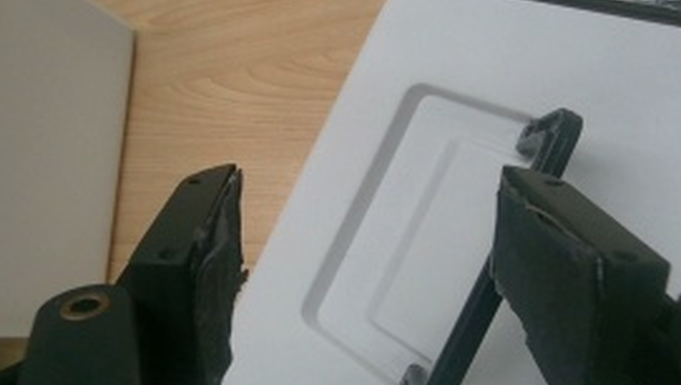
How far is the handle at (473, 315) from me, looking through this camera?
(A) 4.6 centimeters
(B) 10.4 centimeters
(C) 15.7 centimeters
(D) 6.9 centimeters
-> C
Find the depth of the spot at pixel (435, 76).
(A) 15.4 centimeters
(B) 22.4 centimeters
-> B
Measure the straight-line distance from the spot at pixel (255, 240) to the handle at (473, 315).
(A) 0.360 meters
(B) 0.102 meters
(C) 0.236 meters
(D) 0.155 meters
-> D
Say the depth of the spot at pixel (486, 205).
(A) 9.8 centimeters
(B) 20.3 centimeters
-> B
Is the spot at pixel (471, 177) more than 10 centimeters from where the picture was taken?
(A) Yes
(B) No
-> A
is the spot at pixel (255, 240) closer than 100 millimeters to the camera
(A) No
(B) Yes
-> A
